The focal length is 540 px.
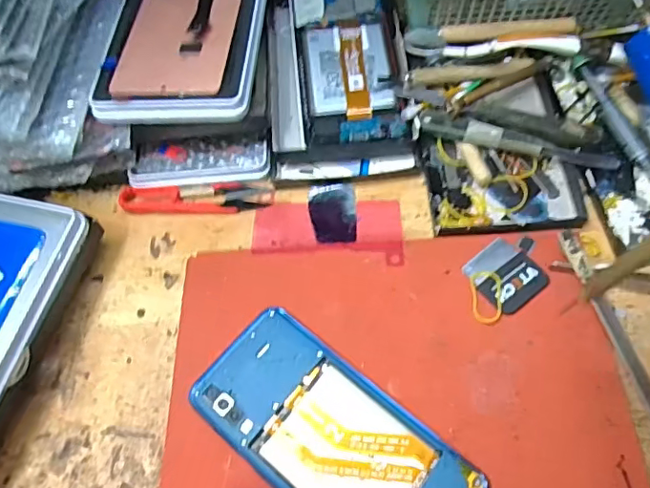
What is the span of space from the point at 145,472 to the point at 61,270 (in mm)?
125

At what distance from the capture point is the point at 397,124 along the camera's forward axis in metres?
0.37

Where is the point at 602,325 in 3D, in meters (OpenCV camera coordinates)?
(0.161, 0.047, 0.311)

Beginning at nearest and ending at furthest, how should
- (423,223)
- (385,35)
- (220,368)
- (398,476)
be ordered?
(398,476)
(220,368)
(423,223)
(385,35)

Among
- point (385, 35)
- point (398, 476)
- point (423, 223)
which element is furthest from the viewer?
point (385, 35)

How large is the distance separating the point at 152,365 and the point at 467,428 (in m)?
0.19

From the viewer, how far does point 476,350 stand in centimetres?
31.5

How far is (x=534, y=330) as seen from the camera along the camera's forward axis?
1.038ft

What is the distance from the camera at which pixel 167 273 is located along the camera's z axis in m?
0.36

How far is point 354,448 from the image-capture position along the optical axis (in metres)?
0.29

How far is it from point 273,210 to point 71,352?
15.5 cm

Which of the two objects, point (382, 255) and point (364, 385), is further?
point (382, 255)

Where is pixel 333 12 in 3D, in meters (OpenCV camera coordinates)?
(0.007, -0.178, 0.411)

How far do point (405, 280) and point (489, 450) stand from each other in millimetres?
107

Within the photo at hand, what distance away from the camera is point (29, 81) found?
1.035 ft

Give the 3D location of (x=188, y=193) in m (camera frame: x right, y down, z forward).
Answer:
(-0.095, -0.036, 0.380)

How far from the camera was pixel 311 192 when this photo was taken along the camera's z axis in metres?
0.38

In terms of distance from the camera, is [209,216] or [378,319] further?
[209,216]

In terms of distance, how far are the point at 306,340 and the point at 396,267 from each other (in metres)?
0.07

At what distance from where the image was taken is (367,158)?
15.17 inches

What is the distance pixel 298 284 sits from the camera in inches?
13.47

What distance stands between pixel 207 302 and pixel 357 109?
164 mm
